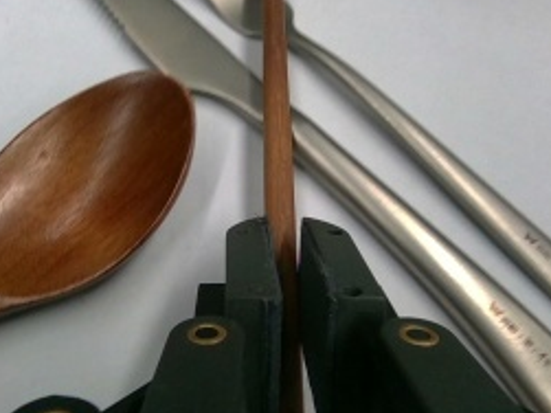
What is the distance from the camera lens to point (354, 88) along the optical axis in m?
0.146

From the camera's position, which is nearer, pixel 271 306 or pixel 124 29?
pixel 271 306

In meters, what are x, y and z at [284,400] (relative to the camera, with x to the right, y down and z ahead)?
(0.001, 0.035, 0.085)

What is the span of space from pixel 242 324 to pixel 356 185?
6.5cm

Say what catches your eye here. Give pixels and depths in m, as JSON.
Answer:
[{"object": "chopstick", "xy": [277, 130], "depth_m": 0.125}]

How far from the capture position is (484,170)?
5.76 inches

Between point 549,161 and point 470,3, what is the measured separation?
0.226 feet

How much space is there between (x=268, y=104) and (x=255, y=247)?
5.5 centimetres

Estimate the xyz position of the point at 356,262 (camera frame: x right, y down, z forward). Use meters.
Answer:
(0.014, 0.010, 0.085)

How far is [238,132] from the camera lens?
137 mm

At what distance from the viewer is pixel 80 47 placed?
143mm

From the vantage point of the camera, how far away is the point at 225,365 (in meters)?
0.061

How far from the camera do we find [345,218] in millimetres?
130

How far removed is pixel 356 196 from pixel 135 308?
63mm

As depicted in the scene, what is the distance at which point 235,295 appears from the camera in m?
0.076

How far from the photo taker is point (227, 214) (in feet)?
0.408

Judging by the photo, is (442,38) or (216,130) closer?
(216,130)

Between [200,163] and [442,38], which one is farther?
[442,38]
